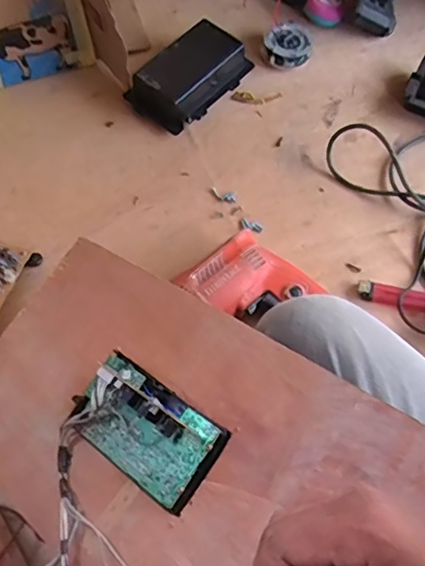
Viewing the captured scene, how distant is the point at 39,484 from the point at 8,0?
56.2cm

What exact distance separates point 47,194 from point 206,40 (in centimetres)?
30.1

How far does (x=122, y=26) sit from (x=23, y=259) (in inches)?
15.53

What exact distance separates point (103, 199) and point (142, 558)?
1.395 feet

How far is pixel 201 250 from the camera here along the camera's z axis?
654 mm

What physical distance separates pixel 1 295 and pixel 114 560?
1.069 feet

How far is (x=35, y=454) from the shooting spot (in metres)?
0.500

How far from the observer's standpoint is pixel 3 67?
2.396 feet

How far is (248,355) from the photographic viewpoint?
47.1 cm

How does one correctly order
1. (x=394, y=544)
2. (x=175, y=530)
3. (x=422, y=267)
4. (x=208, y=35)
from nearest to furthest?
1. (x=394, y=544)
2. (x=175, y=530)
3. (x=422, y=267)
4. (x=208, y=35)

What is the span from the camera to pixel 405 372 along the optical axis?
44.7 cm

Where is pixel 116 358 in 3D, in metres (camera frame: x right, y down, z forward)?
(-0.090, 0.071, 0.507)

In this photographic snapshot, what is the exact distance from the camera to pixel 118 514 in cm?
44.4

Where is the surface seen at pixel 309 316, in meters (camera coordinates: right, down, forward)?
(0.085, 0.029, 0.471)

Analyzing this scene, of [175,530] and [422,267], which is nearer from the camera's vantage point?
[175,530]

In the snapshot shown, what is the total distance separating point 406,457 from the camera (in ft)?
1.281

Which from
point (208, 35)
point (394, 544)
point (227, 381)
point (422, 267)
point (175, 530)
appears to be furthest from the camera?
point (208, 35)

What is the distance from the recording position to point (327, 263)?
0.652m

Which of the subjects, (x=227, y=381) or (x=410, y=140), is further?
(x=410, y=140)

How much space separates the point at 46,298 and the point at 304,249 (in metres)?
0.309

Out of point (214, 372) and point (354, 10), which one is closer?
point (214, 372)

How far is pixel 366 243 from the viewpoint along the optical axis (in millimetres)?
663

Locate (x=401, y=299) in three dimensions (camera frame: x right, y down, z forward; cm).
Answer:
(21.7, 1.9, 61.9)
